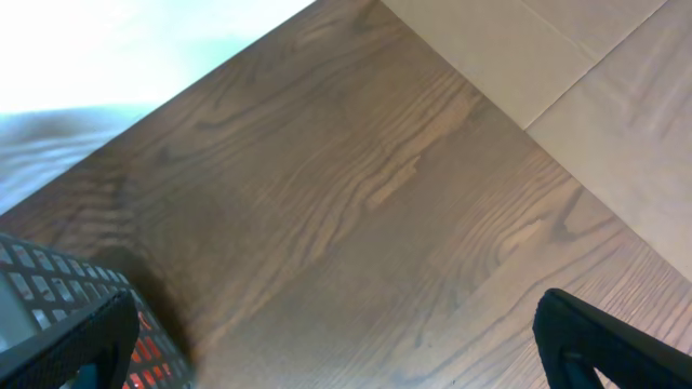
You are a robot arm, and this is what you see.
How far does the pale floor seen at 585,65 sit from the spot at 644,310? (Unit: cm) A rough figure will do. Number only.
35
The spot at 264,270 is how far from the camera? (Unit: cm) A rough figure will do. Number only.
50
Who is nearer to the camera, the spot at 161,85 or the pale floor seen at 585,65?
pale floor seen at 585,65
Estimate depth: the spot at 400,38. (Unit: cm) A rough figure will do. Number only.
60
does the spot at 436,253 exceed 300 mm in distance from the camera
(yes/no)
Yes.
